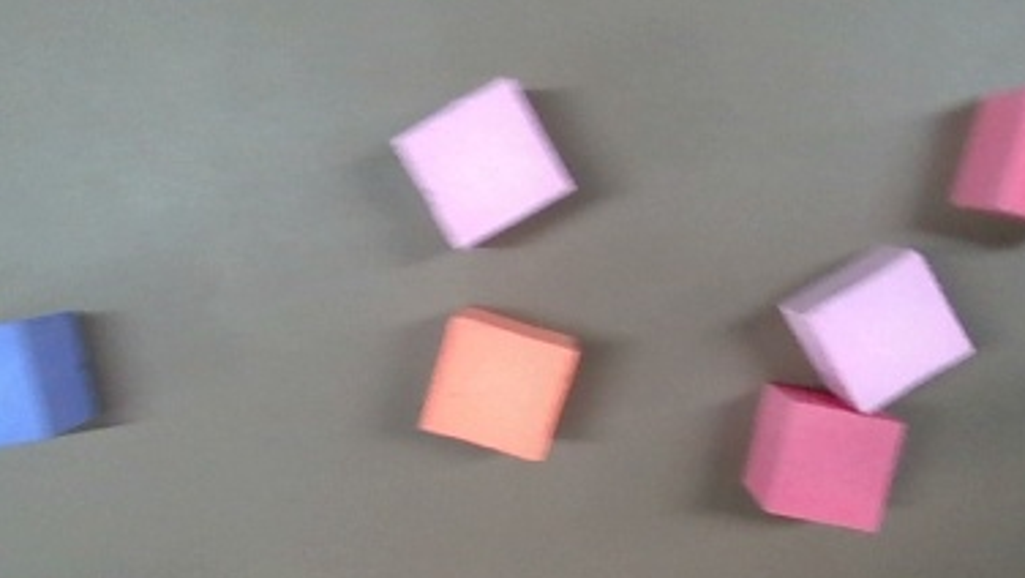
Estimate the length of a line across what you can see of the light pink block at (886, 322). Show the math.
Actual size ≈ 7.1 cm
Endpoints: (814, 364), (942, 290)
Size in pixels = √((942 - 814)² + (364 - 290)²) = 148 px
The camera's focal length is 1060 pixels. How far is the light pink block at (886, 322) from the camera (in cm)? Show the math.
Depth = focal length × actual size / size in pixels = 1060 × 7.1 / 148 = 50.9 cm
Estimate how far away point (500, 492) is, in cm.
59.8
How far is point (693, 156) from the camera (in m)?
0.562
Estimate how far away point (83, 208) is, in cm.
56.2
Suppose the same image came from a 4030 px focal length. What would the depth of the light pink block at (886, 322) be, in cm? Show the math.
Depth = focal length × actual size / size in pixels = 4030 × 7.1 / 148 = 193.3 cm
